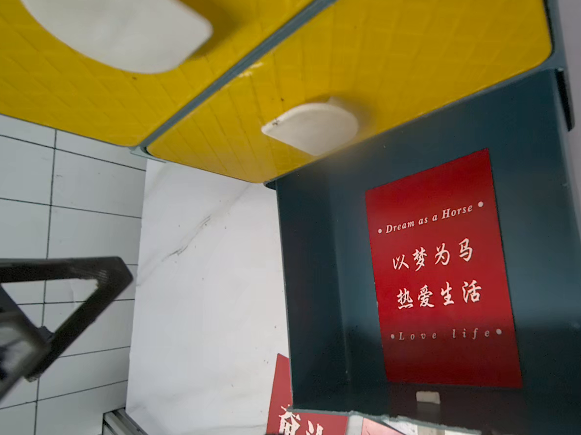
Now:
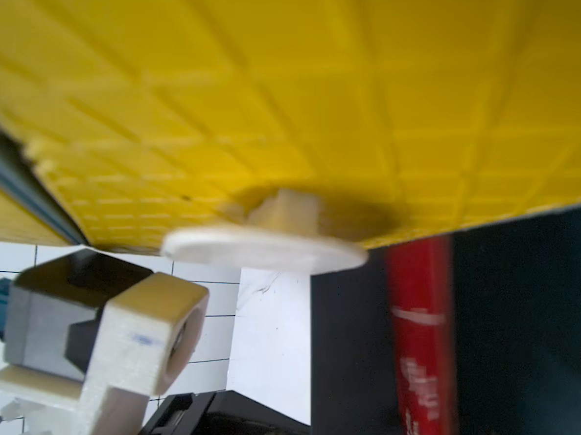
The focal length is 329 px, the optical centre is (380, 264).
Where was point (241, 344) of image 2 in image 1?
[146, 318]
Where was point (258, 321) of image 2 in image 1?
[171, 285]
